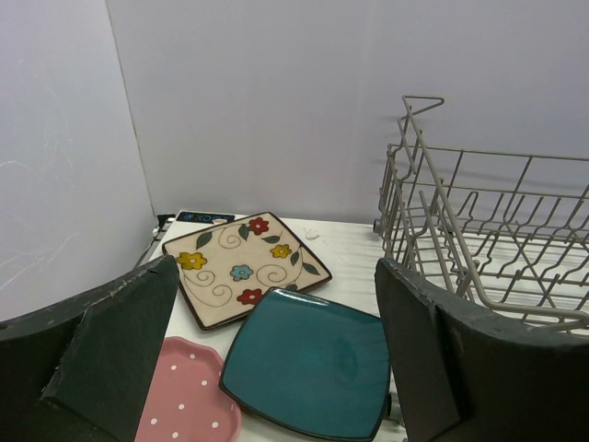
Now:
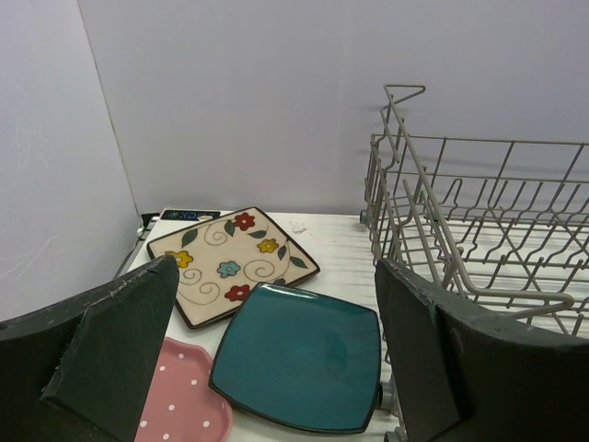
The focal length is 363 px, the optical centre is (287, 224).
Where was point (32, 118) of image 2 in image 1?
[60, 118]
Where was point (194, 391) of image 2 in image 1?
[204, 392]
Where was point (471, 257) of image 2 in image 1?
[485, 271]
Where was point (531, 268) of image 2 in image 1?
[546, 284]
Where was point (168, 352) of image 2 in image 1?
[180, 352]
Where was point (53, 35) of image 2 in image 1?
[84, 40]
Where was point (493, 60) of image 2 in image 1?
[514, 74]
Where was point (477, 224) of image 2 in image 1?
[492, 237]
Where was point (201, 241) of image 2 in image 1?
[215, 244]
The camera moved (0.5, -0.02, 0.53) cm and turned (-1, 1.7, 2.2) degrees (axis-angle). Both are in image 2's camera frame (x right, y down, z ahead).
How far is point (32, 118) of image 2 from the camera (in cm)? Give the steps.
In image 1: (60, 118)
Lens distortion: small
Corrected for the turn = (60, 118) rotated by (1, -1.7, -2.2) degrees = (39, 118)
Disparity in x = 39 - 32 = 7 px, too small to triangulate
Depth ≈ 41.2 cm
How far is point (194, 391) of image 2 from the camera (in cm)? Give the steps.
In image 1: (204, 392)
Lens distortion: small
Corrected for the turn = (204, 392) rotated by (1, -1.7, -2.2) degrees = (200, 389)
Disparity in x = 200 - 194 = 6 px, too small to triangulate
Depth ≈ 39.7 cm
